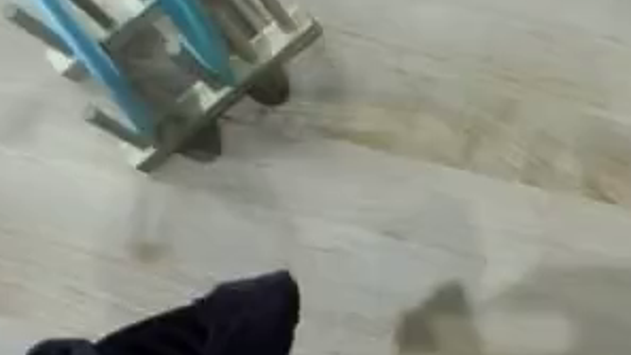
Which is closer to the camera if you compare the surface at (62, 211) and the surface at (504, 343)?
the surface at (504, 343)
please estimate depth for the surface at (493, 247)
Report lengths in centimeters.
41.7 centimetres
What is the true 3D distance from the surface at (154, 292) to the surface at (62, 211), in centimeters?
7.0 centimetres
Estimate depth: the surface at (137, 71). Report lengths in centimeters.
47.6 centimetres
